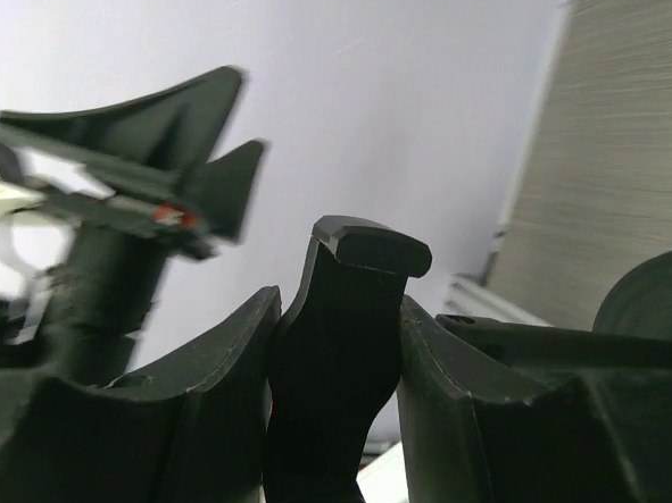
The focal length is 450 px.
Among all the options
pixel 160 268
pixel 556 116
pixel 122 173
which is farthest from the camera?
pixel 556 116

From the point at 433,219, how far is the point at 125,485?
622mm

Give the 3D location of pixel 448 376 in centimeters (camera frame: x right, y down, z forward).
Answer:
(2.0, 2.3, 8.0)

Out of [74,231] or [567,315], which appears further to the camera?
[567,315]

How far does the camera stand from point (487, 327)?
0.495 feet

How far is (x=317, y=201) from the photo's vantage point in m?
0.596

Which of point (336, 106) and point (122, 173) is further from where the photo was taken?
point (336, 106)

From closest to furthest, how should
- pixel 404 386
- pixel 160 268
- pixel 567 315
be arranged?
pixel 404 386, pixel 160 268, pixel 567 315

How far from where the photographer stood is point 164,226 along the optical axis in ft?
0.767

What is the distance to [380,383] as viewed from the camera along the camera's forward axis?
0.375 ft

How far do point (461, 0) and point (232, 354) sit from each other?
25.20 inches

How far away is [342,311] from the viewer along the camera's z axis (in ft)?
0.365

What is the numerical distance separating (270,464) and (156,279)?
0.582 ft

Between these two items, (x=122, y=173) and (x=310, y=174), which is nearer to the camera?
(x=122, y=173)

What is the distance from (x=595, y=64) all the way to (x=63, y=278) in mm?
559

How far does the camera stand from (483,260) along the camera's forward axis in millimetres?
683

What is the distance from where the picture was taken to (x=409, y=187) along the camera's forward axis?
62.6 centimetres

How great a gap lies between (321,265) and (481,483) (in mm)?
61

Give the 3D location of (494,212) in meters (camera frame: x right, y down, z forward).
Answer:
(0.239, -0.059, 0.670)

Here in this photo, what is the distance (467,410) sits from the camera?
6.3cm

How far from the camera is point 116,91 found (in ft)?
1.665

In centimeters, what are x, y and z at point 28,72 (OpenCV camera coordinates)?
(-33.2, -19.5, 48.3)

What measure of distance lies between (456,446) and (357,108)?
1.833ft
